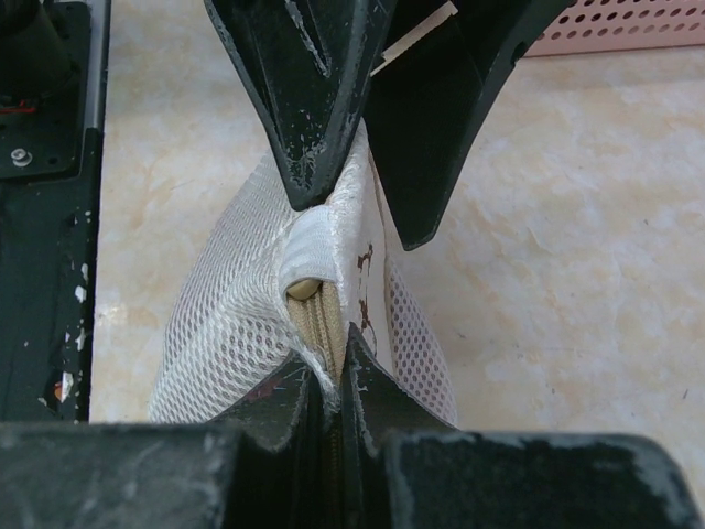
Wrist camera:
The beige zipper at x=317, y=320 lies at roughly eleven centimetres from the camera.
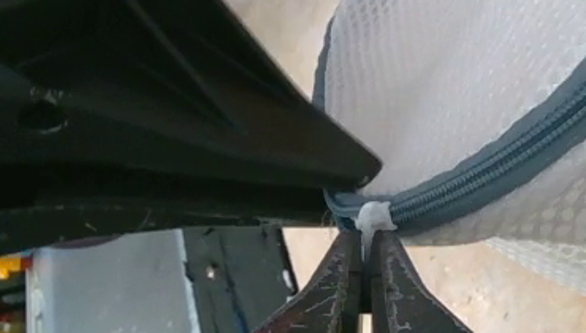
The spot at pixel x=5, y=113 lies at roughly fourteen centimetres from the camera.
